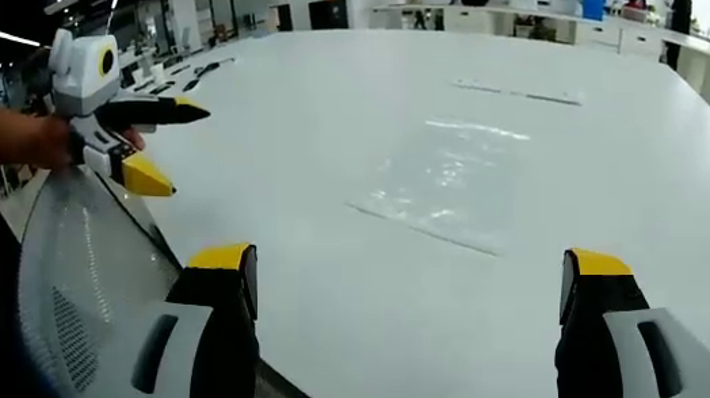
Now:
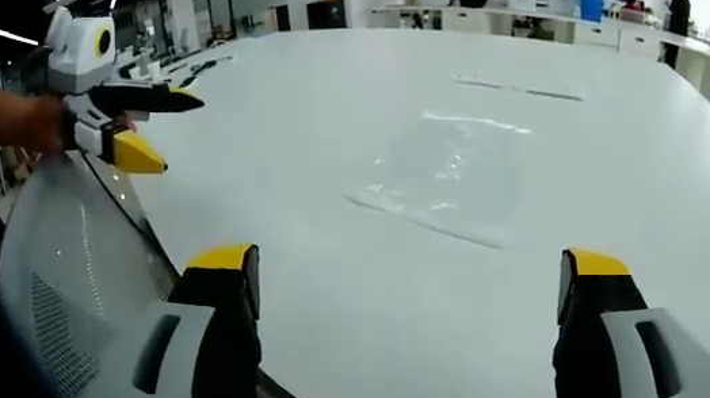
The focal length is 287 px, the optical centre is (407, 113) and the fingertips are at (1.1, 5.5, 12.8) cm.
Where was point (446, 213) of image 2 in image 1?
[447, 220]
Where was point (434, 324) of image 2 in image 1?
[433, 326]
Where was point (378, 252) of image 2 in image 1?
[380, 258]
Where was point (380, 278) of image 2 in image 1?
[381, 282]
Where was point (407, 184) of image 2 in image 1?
[408, 192]
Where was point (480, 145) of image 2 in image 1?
[480, 151]
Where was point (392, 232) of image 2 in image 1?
[394, 238]
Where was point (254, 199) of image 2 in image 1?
[257, 206]
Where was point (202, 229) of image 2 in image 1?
[209, 235]
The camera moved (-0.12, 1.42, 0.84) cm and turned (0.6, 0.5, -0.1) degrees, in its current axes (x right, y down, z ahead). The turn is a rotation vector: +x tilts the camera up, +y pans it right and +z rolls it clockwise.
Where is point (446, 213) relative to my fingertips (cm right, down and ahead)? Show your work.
Same point in image 1: (447, 220)
Lens distortion: too large to triangulate
Depth ~ 26.4 cm
Right of the camera ~ 3.8 cm
Down from the camera ~ 9.6 cm
From the fingertips = (right, down, depth) - fingertips = (3.8, 9.6, 26.4) - (1.1, 5.5, 12.8) = (2.7, 4.1, 13.6) cm
Between the fingers? no
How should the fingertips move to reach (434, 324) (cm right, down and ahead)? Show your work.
Same point in image 1: (433, 326)
Lens distortion: too large to triangulate
Depth ~ 15.9 cm
Right of the camera ~ 1.8 cm
Down from the camera ~ 14.6 cm
From the fingertips = (right, down, depth) - fingertips = (1.8, 14.6, 15.9) - (1.1, 5.5, 12.8) = (0.7, 9.1, 3.1) cm
Between the fingers? no
